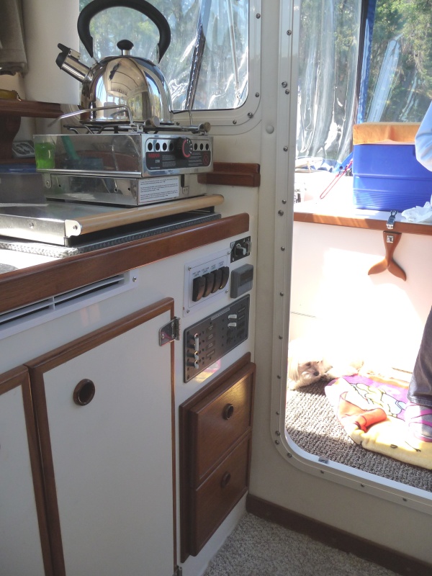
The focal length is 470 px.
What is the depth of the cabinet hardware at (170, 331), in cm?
85.8
